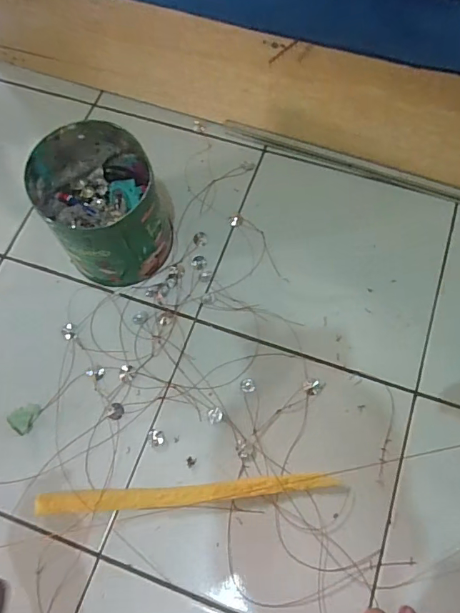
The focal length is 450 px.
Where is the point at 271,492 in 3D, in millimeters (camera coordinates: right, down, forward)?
(48, 217, 524)

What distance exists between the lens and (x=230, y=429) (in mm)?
555

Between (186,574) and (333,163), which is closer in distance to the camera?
(186,574)

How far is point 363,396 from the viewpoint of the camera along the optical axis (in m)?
0.56

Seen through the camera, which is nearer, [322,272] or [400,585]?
[400,585]

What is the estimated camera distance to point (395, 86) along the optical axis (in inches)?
21.78

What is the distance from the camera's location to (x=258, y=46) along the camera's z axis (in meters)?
0.57

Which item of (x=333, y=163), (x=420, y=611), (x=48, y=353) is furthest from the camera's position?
(x=333, y=163)

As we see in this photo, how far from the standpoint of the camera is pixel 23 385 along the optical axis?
57.5 cm

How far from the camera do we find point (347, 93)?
57.6cm

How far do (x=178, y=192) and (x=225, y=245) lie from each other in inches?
4.47

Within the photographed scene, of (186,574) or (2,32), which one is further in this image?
(2,32)

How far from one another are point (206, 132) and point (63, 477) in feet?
1.76

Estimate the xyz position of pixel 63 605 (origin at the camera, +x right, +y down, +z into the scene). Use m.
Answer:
(-0.183, 0.328, 0.493)

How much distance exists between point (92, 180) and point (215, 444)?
406 millimetres

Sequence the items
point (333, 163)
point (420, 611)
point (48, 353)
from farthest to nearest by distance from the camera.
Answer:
point (333, 163) → point (48, 353) → point (420, 611)

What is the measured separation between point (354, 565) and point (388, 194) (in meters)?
0.49

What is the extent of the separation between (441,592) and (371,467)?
0.14m

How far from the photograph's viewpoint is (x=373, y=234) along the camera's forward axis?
64.4cm

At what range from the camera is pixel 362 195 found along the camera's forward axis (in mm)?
677

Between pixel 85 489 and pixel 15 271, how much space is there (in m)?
0.31

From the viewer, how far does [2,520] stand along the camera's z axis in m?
0.52

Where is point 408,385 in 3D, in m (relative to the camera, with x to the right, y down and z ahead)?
(0.226, 0.100, 0.568)
